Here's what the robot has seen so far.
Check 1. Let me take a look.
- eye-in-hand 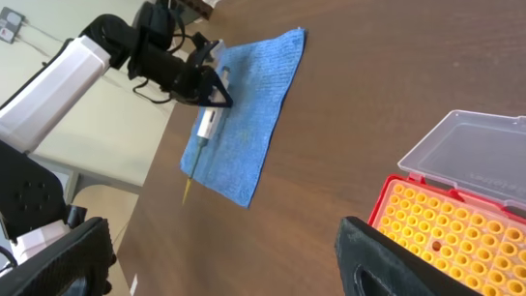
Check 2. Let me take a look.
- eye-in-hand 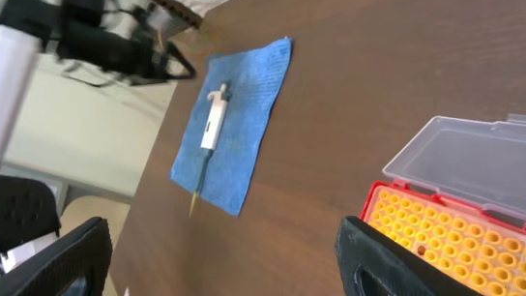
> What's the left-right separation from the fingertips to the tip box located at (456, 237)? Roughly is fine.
The sideways correction needed to align the end effector with the tip box located at (456, 237) is 15 centimeters to the right.
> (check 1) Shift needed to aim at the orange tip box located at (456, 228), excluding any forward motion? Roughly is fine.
In the wrist camera view, aligning the jaws with the orange tip box located at (456, 228) takes a move of 16 centimeters to the right and 9 centimeters down.
